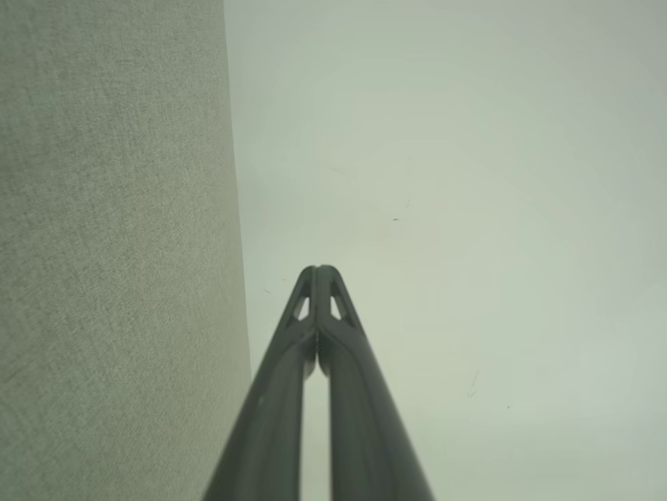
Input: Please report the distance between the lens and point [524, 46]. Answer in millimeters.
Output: 446mm
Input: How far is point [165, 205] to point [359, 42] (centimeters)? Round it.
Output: 42cm
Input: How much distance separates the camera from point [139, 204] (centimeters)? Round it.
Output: 16cm
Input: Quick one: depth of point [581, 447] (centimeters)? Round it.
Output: 78cm
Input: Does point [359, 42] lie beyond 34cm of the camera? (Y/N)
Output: Y
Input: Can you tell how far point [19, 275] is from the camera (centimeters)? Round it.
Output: 10cm
